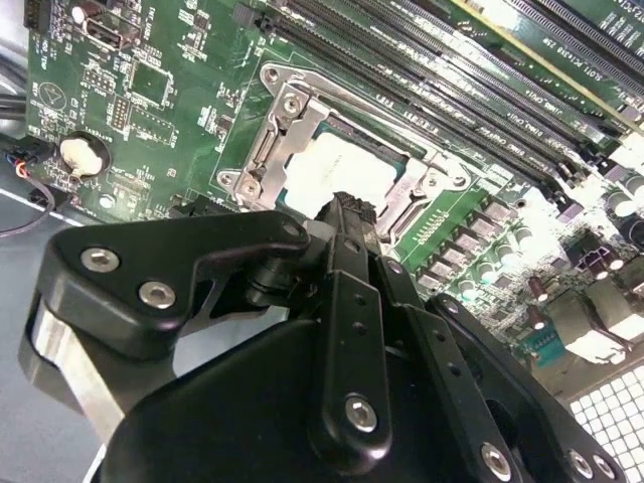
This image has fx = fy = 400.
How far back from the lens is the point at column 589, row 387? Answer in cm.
20.5 cm
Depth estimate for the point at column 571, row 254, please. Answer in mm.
194 mm
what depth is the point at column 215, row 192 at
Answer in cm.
20.0 cm
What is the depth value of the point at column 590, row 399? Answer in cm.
20.2 cm
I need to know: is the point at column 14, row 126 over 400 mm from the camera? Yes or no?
No
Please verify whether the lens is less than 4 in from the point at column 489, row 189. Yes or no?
No
